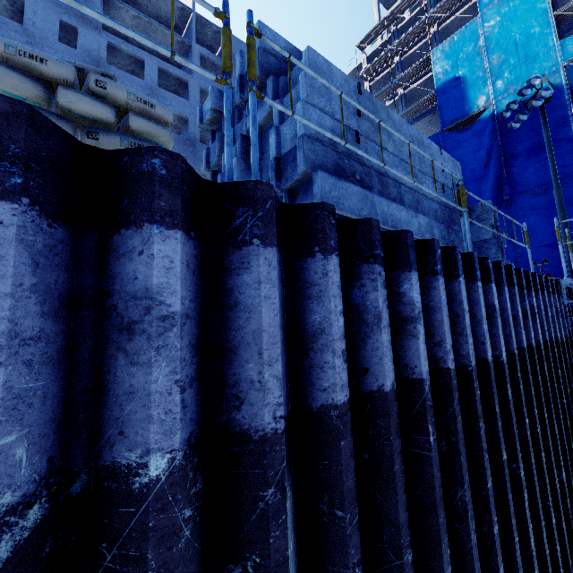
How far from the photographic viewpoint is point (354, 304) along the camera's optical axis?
6.71 feet

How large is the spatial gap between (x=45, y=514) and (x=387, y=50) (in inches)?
1615

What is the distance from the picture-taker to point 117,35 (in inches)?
1104

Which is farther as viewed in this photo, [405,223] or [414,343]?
[405,223]

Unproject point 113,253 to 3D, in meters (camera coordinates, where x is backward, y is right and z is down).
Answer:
(-1.14, -0.69, -0.13)

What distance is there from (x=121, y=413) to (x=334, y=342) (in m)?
1.10

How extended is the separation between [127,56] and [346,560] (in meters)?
36.3

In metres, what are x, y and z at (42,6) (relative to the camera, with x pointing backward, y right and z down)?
(-21.48, -18.30, -20.98)

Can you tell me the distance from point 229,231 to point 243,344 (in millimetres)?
576

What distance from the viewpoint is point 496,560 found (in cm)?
264

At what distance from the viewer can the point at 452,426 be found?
2.51 meters

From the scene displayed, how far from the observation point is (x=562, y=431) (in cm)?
484

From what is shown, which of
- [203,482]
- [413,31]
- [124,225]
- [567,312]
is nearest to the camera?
[124,225]

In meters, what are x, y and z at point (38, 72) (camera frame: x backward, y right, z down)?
(-1.90, -1.64, -1.42)

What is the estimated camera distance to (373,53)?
3472 centimetres

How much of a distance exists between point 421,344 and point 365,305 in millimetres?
680

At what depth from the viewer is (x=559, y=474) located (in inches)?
176

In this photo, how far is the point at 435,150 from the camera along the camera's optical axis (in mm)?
4953

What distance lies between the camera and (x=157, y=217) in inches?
45.5

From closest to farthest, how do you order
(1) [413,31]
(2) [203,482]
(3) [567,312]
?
(2) [203,482] < (3) [567,312] < (1) [413,31]

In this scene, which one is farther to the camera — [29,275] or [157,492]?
[157,492]

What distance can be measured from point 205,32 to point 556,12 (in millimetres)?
31772

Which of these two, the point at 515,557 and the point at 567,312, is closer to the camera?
the point at 515,557
